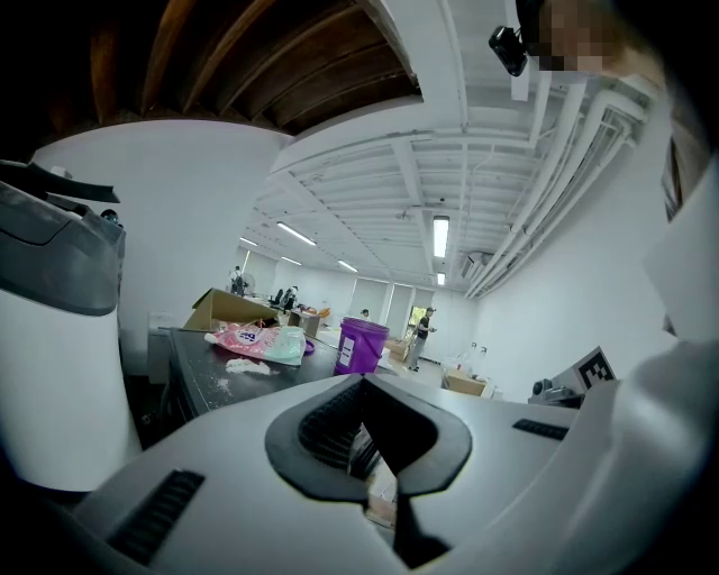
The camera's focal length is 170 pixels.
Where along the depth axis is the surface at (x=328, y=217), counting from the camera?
~295.4 cm
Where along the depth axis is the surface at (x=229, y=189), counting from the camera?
~103.1 cm
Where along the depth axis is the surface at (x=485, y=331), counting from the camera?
~326.0 cm
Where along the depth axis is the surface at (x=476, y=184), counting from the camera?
~141.7 cm
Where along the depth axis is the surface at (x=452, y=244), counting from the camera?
~264.7 cm
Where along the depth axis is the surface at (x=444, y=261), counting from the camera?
~346.7 cm
